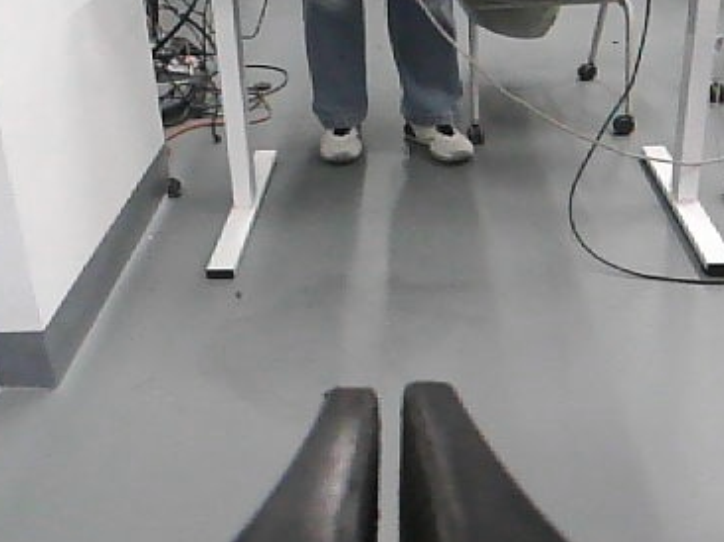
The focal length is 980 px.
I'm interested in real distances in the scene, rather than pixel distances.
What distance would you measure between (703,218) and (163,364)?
123.8 centimetres

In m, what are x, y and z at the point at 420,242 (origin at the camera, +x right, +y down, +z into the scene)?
(0.135, -0.066, 2.242)

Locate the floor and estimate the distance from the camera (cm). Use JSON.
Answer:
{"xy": [543, 366], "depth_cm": 178.6}

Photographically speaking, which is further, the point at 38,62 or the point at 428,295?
the point at 428,295

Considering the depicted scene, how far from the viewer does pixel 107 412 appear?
5.721 feet

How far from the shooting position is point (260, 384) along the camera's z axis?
179.1cm

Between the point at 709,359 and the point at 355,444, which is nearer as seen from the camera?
the point at 355,444

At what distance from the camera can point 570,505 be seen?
4.797 feet

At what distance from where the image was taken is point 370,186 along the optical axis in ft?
8.337

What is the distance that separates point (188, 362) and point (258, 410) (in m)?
0.217

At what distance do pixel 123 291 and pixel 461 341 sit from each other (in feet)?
2.464

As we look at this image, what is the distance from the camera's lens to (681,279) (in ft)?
6.724

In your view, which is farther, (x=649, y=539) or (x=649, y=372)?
(x=649, y=372)

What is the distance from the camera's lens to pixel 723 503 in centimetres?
146.4

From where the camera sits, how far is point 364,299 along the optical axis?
6.679 ft

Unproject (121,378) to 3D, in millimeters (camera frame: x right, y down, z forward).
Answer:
(-443, 198, 1834)

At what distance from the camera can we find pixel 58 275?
184.0cm

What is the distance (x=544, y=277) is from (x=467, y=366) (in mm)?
375
